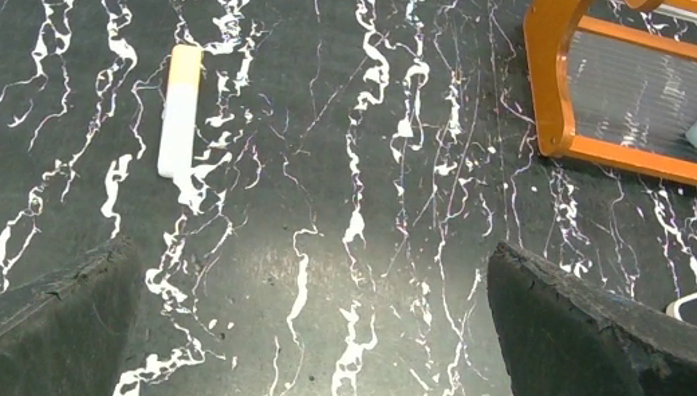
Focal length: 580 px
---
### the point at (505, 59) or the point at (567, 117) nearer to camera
The point at (567, 117).

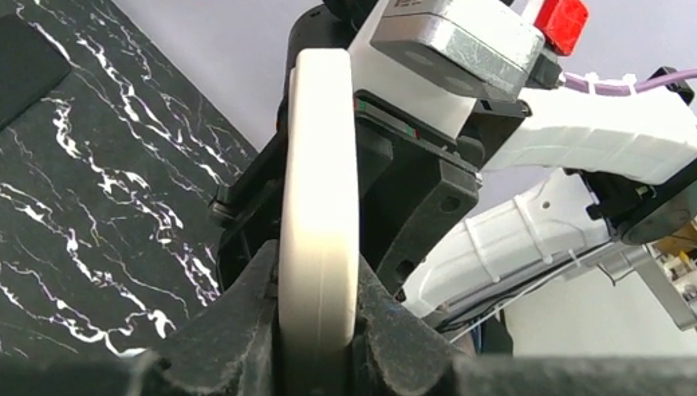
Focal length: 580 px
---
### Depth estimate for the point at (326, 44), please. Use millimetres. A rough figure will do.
279 mm.

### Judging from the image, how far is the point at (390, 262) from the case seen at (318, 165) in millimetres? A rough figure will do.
140 mm.

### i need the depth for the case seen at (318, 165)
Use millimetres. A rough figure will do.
97 mm.

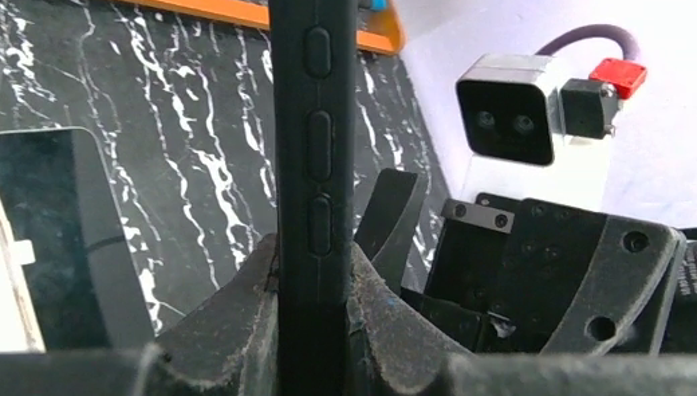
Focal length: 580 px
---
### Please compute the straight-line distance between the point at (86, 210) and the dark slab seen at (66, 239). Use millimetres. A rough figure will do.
23 mm.

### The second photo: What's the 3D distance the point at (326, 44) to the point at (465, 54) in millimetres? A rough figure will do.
118 mm.

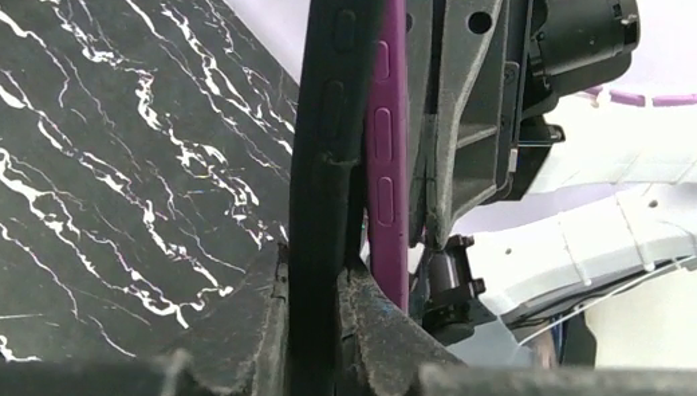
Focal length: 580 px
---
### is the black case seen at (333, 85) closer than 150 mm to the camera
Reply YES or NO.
YES.

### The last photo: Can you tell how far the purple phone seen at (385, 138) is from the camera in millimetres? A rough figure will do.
123 mm.

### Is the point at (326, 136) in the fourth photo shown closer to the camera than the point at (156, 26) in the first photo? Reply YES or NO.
YES.

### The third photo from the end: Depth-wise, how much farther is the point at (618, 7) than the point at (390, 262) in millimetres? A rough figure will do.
449 mm.

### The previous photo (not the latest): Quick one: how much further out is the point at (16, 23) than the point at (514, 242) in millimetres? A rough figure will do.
116 mm.

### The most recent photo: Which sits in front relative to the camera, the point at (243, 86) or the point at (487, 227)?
The point at (243, 86).

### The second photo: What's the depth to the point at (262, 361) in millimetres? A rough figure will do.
80 mm.

